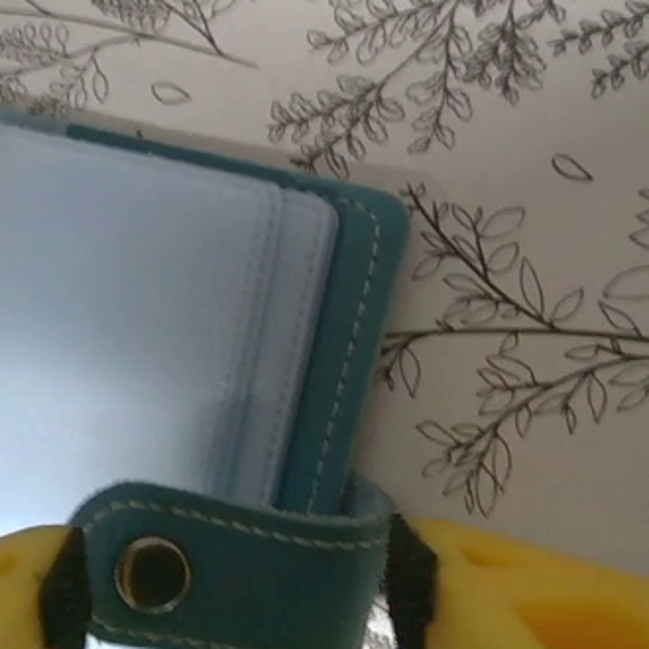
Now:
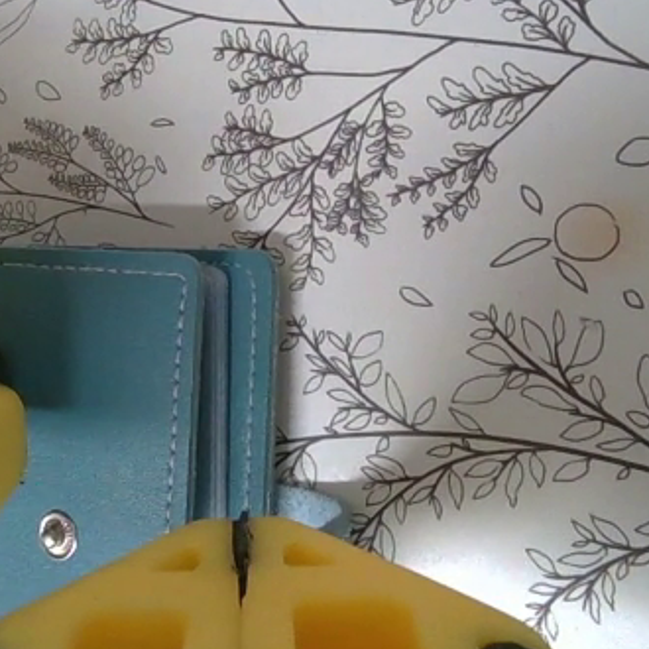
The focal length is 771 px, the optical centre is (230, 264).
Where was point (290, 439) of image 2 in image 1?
[388, 334]
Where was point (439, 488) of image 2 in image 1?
[575, 397]
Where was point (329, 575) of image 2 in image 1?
on the gripper
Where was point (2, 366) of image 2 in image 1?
moved
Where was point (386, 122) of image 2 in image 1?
out of view
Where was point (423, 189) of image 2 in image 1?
[597, 38]
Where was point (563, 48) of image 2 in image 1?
out of view
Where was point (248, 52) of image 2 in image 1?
out of view
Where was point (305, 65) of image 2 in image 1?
out of view
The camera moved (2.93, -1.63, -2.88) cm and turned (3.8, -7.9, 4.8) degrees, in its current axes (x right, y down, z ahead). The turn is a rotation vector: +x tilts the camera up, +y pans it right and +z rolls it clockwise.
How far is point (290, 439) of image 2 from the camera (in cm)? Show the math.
Match in image 1: (388, 334)
Lens distortion: small
Without the rotation = (388, 334) rotated by (-3.8, 7.9, -4.8) degrees = (512, 371)
Parallax in x = 512 - 290 = 222 px
Pixels from centre = 512 - 230 = 282 px
Depth = (focal length · move right - pixels from centre · move ahead) / parallax = (771 · 2.93 - 282 · (-2.88)) / 222 = (2259.03 - (-812.16)) / 222 = 3071.19 / 222 = 13.8 cm
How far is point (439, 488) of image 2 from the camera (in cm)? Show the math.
Match in image 1: (575, 397)
Lens distortion: small
Without the rotation = (575, 397) rotated by (-3.8, 7.9, -4.8) degrees = (731, 426)
Parallax in x = 731 - 439 = 292 px
Pixels from centre = 731 - 230 = 501 px
Depth = (focal length · move right - pixels from centre · move ahead) / parallax = (771 · 2.93 - 501 · (-2.88)) / 292 = (2259.03 - (-1442.88)) / 292 = 3701.91 / 292 = 12.7 cm
